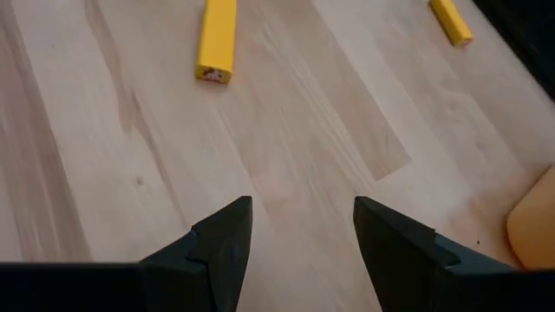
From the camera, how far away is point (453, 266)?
57 millimetres

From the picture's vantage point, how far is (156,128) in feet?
0.566

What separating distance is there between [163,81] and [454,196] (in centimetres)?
24.8

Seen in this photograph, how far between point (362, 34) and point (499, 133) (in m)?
0.183

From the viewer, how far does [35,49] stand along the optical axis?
0.546 feet

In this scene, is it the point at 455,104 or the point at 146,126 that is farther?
the point at 455,104

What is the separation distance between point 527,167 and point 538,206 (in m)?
0.100

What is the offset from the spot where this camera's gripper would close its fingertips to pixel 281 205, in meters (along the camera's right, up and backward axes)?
(-0.009, -0.012, -0.072)

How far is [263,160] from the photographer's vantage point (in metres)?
0.189

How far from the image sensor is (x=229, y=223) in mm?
78

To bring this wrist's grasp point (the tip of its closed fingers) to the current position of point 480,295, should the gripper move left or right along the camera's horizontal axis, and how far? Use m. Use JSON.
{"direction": "right", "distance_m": 0.025}

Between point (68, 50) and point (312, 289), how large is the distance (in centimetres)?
21.0

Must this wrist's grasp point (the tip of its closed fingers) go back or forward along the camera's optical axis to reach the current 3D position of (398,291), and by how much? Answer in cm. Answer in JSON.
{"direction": "back", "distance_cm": 3.5}

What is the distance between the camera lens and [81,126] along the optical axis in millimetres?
158

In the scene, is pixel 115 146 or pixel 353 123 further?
pixel 353 123

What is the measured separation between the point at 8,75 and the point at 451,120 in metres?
0.347

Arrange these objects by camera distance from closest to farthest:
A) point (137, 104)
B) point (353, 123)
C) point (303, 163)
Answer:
point (137, 104) < point (303, 163) < point (353, 123)

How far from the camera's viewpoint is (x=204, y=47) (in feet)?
0.631

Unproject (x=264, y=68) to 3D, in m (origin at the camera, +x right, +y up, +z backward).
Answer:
(-0.011, 0.070, -0.222)

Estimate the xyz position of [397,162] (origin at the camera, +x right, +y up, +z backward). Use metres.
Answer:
(0.097, -0.004, -0.230)

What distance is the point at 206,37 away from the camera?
0.197 metres

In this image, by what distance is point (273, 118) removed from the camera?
206 millimetres

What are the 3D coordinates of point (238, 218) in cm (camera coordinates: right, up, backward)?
(-1.2, -1.8, -8.1)

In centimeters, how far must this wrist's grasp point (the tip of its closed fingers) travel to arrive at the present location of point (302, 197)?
7.9

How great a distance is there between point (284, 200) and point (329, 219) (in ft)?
0.111

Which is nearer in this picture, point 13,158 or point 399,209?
point 13,158

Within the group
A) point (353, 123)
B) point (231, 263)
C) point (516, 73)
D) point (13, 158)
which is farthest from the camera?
point (516, 73)
